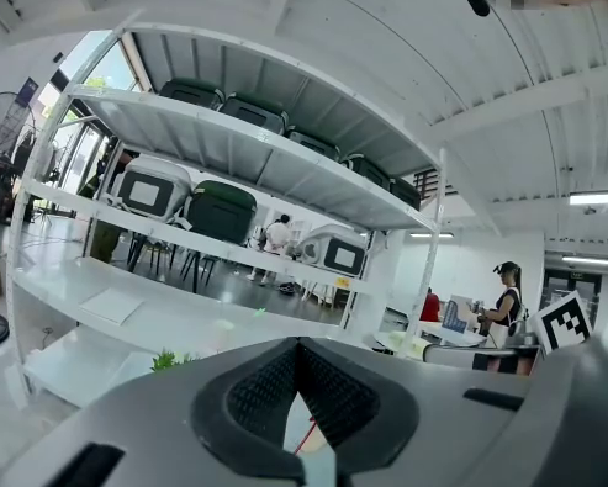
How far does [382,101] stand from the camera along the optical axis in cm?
147.0

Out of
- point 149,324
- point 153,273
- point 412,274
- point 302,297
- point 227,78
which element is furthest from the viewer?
point 412,274

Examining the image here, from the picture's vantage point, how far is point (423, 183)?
4139 mm

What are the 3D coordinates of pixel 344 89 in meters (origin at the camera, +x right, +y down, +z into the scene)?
(0.198, -0.726, 0.722)

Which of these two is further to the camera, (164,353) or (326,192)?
(326,192)

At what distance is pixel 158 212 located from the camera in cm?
60.3

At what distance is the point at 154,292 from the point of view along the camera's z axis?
797 millimetres

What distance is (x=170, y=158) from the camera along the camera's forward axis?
3.138ft

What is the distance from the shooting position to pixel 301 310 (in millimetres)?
2984

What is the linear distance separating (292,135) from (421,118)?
186.2 cm

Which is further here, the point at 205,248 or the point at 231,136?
the point at 231,136

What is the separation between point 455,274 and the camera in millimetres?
3826

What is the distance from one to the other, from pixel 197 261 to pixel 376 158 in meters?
1.898

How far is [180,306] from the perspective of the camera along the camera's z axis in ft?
2.618

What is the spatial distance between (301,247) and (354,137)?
77.3 centimetres

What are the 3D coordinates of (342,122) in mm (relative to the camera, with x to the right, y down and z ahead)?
(229, -709, 972)

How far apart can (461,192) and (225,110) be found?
9.749 ft

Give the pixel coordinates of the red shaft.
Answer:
(305, 439)
